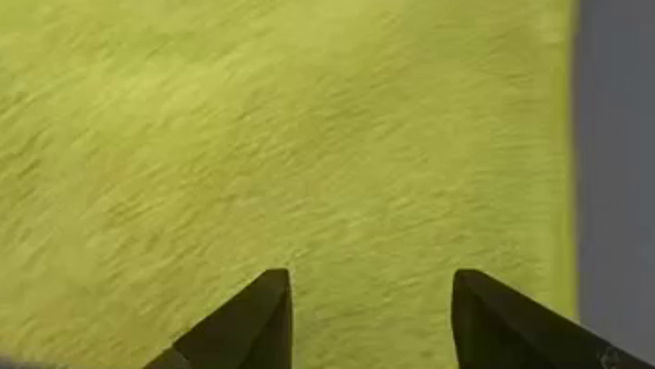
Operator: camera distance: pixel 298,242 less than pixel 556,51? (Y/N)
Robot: Y.
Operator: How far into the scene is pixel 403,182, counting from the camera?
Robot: About 13.8 cm.
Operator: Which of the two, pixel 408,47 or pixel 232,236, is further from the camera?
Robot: Pixel 408,47.
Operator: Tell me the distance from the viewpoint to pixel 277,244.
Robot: About 12.6 cm.
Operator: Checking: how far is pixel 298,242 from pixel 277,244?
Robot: About 0.4 cm.
